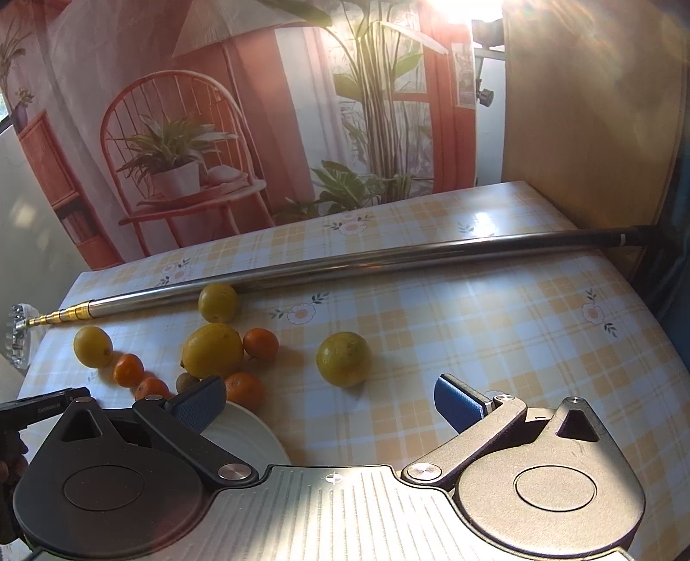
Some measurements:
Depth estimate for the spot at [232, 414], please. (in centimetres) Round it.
about 26 cm
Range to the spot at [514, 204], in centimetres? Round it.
about 43 cm
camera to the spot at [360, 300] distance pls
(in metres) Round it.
about 0.35 m
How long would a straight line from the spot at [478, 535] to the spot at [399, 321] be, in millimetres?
about 286 mm
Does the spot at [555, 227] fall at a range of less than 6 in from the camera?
no
